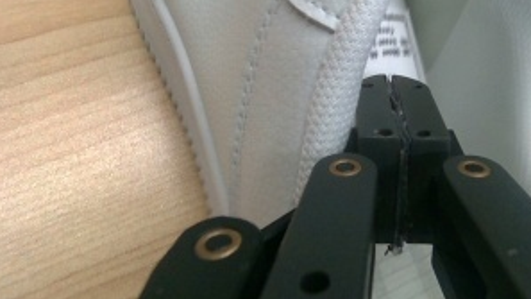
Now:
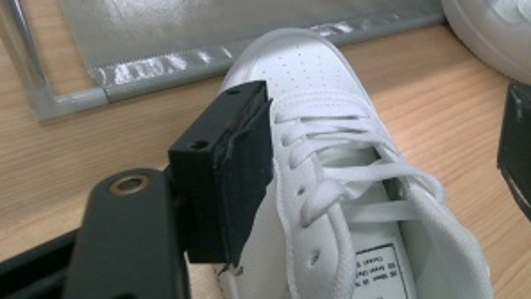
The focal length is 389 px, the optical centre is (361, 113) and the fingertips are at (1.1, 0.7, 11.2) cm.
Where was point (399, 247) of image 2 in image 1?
[411, 27]
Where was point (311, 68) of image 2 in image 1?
out of view
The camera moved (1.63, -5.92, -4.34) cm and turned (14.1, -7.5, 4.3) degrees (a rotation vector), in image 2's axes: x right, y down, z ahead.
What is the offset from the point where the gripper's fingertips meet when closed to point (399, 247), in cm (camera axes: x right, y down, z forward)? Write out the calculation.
In image 1: (411, 27)
Lens distortion: small
Without the rotation = (411, 27) rotated by (-14.1, 7.5, -4.3) degrees = (459, 118)
Shift in y = 118 - 247 = -129 px
Pixels from centre = 118 - 113 = 5 px
Depth = (focal length * move down - pixels from centre * move ahead) / shift = (389 * (-5.92) - 5 * (-4.34)) / (-129) = (-2302.88 - (-21.7)) / (-129) = -2281.18 / (-129) = 17.7 cm
Right of the camera = (x - centre x) * depth / focal length = (399 - 361) * 17.7 / 389 = 1.7 cm
Down from the camera = (y - centre y) * depth / focal length = (247 - 113) * 17.7 / 389 = 6.1 cm
From the fingertips = (right, down, depth) - fingertips = (1.7, 6.1, 17.7) - (1.1, 0.7, 11.2) = (0.6, 5.4, 6.5) cm
Would closing now pinch that exact spot? no
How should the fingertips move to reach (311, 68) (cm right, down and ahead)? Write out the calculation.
In image 1: out of view, so can't triangulate
Depth: about 22.5 cm
Right of the camera = (x - centre x) * depth / focal length = (311 - 361) * 22.5 / 389 = -2.9 cm
Down from the camera = (y - centre y) * depth / focal length = (68 - 113) * 22.5 / 389 = -2.6 cm
From the fingertips = (right, down, depth) - fingertips = (-2.9, -2.6, 22.5) - (1.1, 0.7, 11.2) = (-4.0, -3.3, 11.3) cm
Would closing now pinch that exact spot? no
